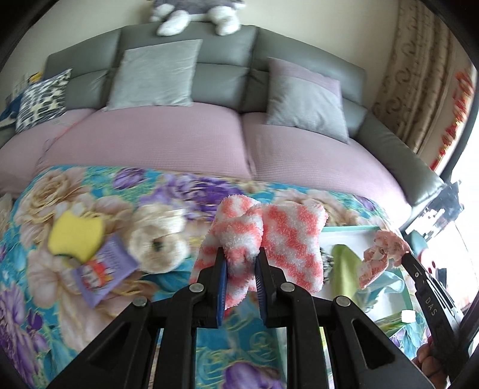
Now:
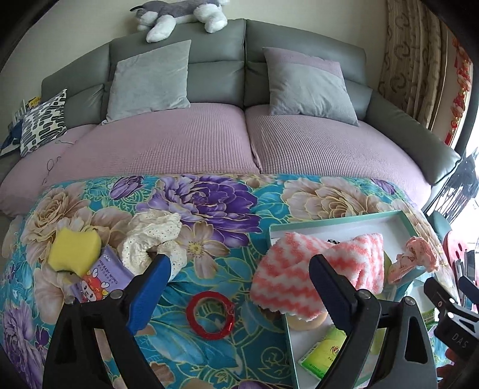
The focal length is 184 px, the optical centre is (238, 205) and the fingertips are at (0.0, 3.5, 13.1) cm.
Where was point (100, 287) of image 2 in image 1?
[104, 272]
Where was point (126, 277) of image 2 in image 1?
[130, 264]
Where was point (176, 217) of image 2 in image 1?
[182, 213]
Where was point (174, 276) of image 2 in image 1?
[176, 266]
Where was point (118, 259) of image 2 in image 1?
[123, 247]
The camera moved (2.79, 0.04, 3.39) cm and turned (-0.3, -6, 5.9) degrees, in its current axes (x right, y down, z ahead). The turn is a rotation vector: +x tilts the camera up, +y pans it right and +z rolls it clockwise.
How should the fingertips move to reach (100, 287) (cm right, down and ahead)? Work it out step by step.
Same point in image 1: (104, 272)
Lens distortion: too large to triangulate
Estimated depth: about 16.4 cm
Right of the camera: about -17.2 cm
Down from the camera: about 10.1 cm
From the fingertips = (right, down, depth) - fingertips = (-17.2, 10.1, 16.4) - (0.0, 3.5, 13.1) = (-17.2, 6.6, 3.3) cm
Between the fingers? no
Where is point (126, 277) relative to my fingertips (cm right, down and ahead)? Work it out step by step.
Same point in image 1: (130, 264)
Lens distortion: too large to triangulate
Estimated depth: about 18.3 cm
Right of the camera: about -13.7 cm
Down from the camera: about 8.8 cm
From the fingertips = (right, down, depth) - fingertips = (-13.7, 8.8, 18.3) - (0.0, 3.5, 13.1) = (-13.7, 5.3, 5.2) cm
Between the fingers? no
